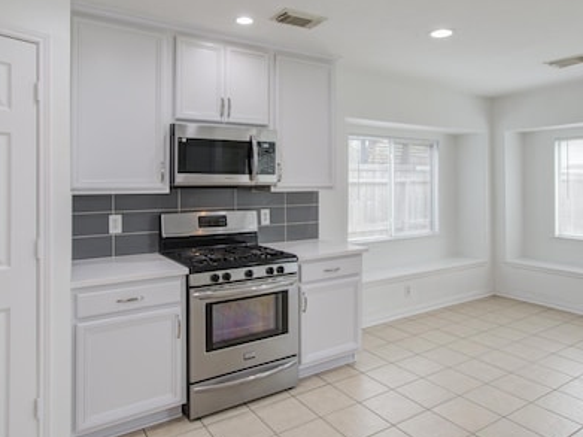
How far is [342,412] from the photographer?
282 centimetres

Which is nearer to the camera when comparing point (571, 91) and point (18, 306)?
point (18, 306)

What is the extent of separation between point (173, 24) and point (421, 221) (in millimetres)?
3760

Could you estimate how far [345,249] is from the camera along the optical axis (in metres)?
3.40

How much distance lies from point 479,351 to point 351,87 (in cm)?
264

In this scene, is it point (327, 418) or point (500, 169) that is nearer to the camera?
point (327, 418)

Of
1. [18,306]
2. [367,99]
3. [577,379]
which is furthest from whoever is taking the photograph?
[367,99]

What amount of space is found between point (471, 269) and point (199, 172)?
383 centimetres

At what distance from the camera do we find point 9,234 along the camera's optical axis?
2010mm

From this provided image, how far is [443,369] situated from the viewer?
344 centimetres

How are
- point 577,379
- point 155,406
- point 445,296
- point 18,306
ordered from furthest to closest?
point 445,296 > point 577,379 > point 155,406 > point 18,306

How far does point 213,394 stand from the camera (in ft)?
9.06

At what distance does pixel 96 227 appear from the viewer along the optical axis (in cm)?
289

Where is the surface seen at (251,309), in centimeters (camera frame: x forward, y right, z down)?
(290, -26, 59)

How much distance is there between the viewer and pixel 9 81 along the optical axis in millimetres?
1952

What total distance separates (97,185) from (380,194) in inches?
124

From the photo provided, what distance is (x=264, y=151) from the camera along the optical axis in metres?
3.19

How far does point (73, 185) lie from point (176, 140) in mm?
676

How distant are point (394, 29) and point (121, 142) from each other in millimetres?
2000

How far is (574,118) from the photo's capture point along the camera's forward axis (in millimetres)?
4480

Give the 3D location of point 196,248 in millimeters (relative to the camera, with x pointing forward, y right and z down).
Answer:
(3220, -705, 210)

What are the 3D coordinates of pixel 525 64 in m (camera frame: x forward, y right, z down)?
(3.80, 2.14, -1.41)

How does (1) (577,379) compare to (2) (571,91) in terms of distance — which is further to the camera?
(2) (571,91)
